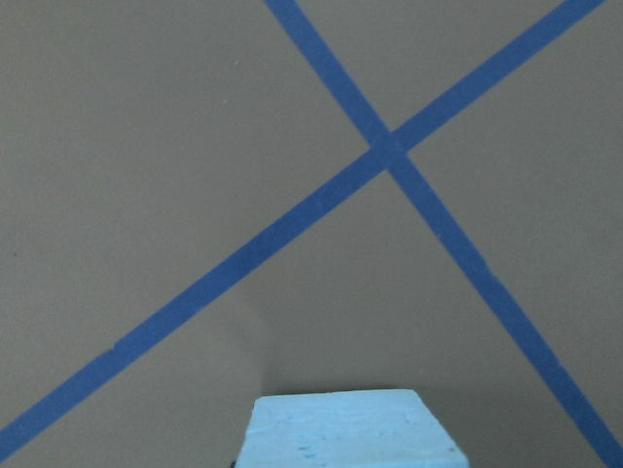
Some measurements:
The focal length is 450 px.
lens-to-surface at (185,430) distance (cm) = 17.8
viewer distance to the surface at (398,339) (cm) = 18.1
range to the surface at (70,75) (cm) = 17.6
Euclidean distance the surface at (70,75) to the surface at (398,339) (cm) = 16.6
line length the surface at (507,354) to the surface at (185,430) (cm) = 13.2
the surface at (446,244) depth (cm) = 18.2
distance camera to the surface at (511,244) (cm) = 18.3
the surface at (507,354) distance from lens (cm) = 18.3
